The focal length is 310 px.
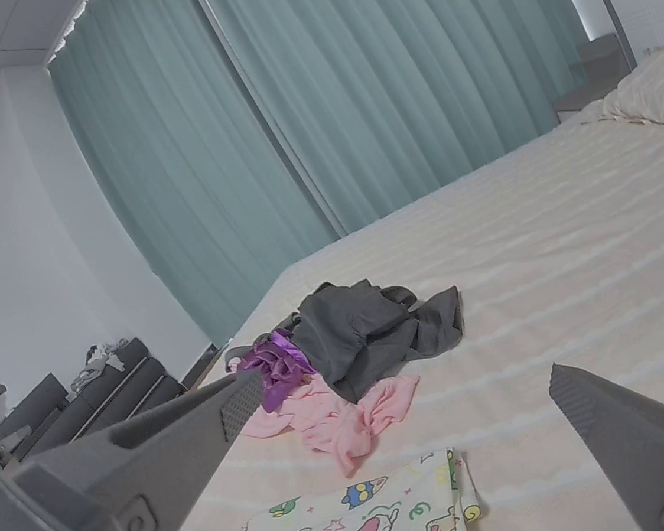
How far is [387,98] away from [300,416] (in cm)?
145.0

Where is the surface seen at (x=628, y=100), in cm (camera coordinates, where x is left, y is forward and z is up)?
(-88.3, 56.0, 48.8)

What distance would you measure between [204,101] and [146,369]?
1.828 meters

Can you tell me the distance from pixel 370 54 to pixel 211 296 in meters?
2.004

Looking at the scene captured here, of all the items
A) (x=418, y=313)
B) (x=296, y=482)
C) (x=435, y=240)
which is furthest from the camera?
(x=435, y=240)

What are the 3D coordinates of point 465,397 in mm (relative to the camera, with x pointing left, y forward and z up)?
(-167, 363, -178)

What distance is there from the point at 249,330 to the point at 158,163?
152.4 centimetres

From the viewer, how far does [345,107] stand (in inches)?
58.01

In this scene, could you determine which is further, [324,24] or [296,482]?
[324,24]

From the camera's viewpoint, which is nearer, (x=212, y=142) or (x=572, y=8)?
(x=572, y=8)

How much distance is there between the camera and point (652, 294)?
25.4cm

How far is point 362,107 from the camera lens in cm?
145.2

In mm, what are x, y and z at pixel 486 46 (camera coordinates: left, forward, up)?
(-722, 1133, 1071)

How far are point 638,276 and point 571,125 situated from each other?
933 mm

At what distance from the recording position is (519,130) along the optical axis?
1.279 meters

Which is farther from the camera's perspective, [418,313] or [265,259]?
[265,259]

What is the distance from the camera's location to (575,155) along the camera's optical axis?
2.195 ft

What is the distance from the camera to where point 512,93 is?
120.5 centimetres

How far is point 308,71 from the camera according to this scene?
1432mm

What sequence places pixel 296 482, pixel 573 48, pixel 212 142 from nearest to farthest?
pixel 296 482
pixel 573 48
pixel 212 142

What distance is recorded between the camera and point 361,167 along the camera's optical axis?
160.8 centimetres

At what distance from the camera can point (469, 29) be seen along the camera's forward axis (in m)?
1.117

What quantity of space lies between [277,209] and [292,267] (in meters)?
0.436
